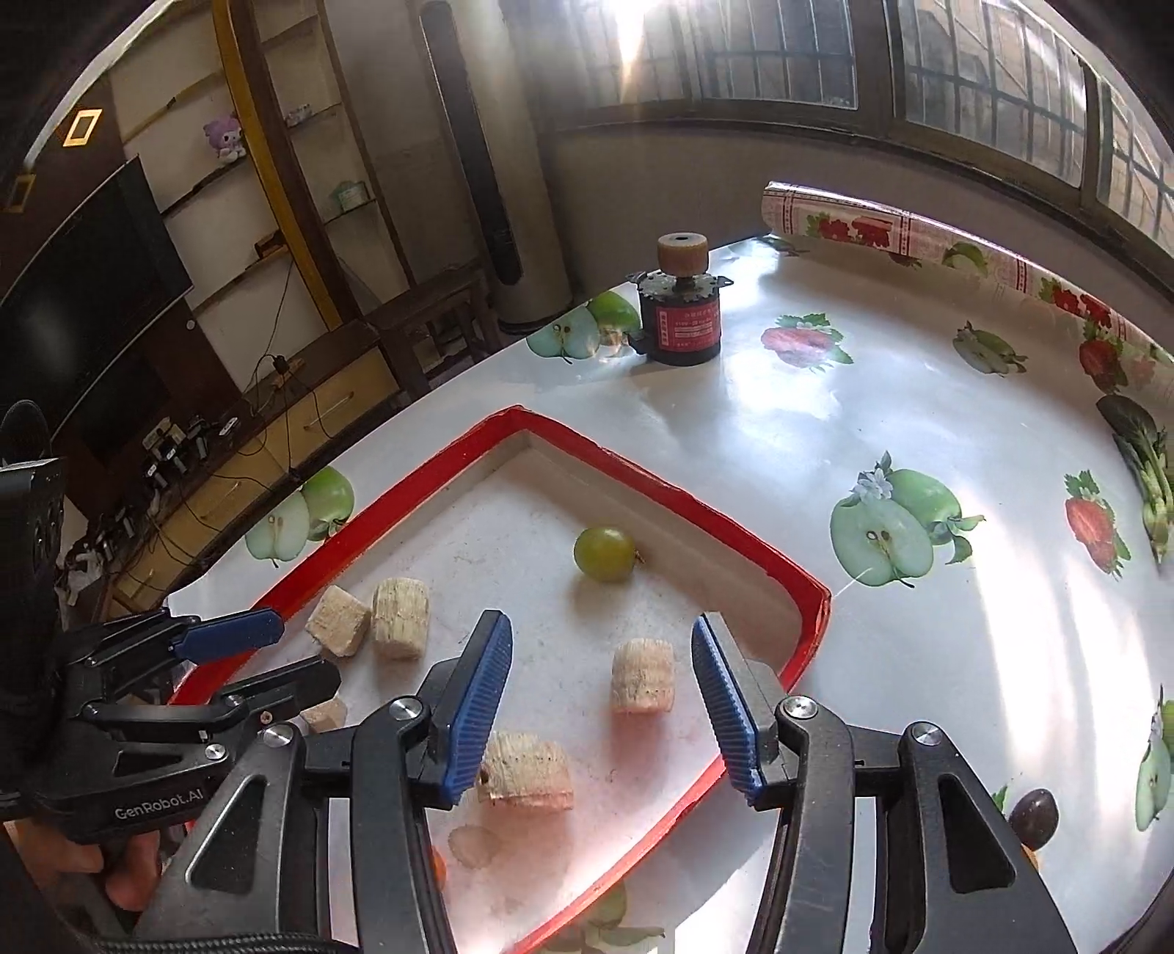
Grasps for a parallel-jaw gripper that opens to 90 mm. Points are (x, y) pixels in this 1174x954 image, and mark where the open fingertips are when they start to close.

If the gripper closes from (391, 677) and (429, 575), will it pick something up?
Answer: Yes

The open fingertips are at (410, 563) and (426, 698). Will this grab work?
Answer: Yes

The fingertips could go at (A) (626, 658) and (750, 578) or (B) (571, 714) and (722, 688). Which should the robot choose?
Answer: B

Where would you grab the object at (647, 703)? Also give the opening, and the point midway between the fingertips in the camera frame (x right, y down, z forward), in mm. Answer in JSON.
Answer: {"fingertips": [[587, 685], [702, 682]], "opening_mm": 46, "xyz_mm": [18, 71, 168]}

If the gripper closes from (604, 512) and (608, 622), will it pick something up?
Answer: Yes

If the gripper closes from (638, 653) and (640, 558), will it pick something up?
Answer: No

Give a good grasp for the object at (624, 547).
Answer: [[606, 608], [607, 522]]

